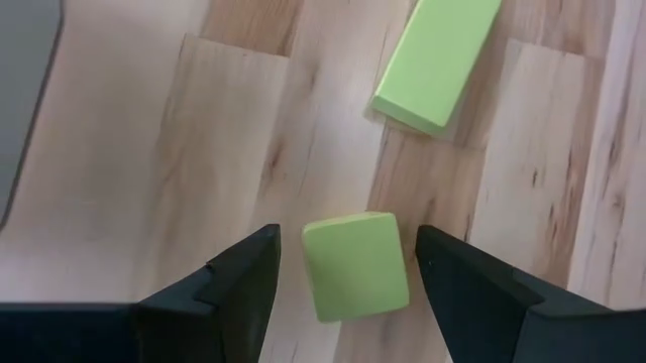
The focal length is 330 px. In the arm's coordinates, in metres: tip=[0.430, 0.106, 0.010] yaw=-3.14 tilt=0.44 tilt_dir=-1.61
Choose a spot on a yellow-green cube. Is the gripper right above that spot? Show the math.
Yellow-green cube: at (355, 264)
Where the gripper would land: (355, 241)
Offset right in the image ≈ -0.001 m
Offset up in the image ≈ -0.006 m
Image right, in the arm's axes = (cos(yaw), sin(yaw)) = (cos(-3.14), sin(-3.14)) = (-1.000, -0.002)
Image up, in the arm's axes = (-sin(yaw), cos(yaw)) = (0.002, -1.000)
Move = offset right * image right + offset up * image up = -0.001 * (-1.000, -0.002) + (-0.006) * (0.002, -1.000) = (0.001, 0.006) m
Goal = tip + move = (0.430, 0.106) + (0.001, 0.006) = (0.431, 0.112) m
Length of the move = sqrt(0.001^2 + 0.006^2) = 0.006 m
Lined up (within 0.02 m)? 0.006 < 0.02, so yes
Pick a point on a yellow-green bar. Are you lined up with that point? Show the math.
Yellow-green bar: at (435, 61)
Where the gripper would land: (355, 241)
Offset right in the image ≈ 0.032 m
Offset up in the image ≈ 0.068 m
Image right, in the arm's axes = (cos(yaw), sin(yaw)) = (cos(-3.14), sin(-3.14)) = (-1.000, -0.002)
Image up, in the arm's axes = (-sin(yaw), cos(yaw)) = (0.002, -1.000)
Move = offset right * image right + offset up * image up = 0.032 * (-1.000, -0.002) + 0.068 * (0.002, -1.000) = (-0.032, -0.068) m
Goal = tip + move = (0.430, 0.106) + (-0.032, -0.068) = (0.398, 0.038) m
Length of the move = sqrt((-0.032)^2 + (-0.068)^2) = 0.075 m
Lined up (within 0.02 m)? 0.075 >= 0.02, so no
